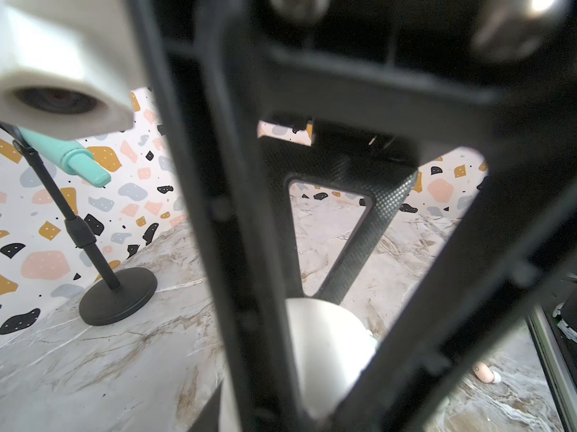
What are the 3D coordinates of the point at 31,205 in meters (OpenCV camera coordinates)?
(-0.416, -0.015, 0.422)

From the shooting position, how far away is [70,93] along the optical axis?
0.076m

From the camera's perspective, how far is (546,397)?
237 millimetres

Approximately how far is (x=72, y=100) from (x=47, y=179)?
14.00 inches

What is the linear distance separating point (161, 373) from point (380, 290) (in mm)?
333

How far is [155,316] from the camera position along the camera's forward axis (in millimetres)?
398

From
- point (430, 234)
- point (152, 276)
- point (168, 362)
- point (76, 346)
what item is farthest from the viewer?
point (430, 234)

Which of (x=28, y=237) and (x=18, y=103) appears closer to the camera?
(x=18, y=103)

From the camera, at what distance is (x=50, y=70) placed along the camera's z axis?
0.062 metres

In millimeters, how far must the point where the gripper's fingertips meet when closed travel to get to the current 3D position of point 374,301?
314

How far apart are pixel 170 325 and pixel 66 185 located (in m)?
0.309

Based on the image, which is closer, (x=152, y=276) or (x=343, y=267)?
(x=343, y=267)

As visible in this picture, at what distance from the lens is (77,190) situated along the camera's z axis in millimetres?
475

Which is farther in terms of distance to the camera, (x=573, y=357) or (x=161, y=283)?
(x=161, y=283)

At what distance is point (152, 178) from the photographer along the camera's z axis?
0.600m

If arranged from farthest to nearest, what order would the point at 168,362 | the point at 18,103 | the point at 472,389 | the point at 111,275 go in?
the point at 111,275
the point at 168,362
the point at 472,389
the point at 18,103

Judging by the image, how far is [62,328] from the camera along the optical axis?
400 mm

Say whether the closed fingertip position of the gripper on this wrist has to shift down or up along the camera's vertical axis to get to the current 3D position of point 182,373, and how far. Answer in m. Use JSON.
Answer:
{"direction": "down", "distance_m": 0.136}

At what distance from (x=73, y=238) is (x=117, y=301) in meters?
0.115

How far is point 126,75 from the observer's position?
8.0 cm

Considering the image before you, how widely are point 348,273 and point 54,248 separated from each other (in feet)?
1.859

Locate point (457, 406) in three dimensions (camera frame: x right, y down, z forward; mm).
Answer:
(185, 194, 243)

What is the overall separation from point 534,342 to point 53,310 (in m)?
0.762

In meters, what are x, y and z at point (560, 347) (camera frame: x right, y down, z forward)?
(0.341, 0.153, 0.272)

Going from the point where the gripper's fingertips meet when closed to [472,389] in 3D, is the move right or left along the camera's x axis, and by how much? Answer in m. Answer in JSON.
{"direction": "right", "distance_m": 0.206}

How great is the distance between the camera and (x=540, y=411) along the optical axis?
0.751 ft

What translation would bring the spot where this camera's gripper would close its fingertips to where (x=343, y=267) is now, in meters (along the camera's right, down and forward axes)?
(0.018, -0.035, 0.008)
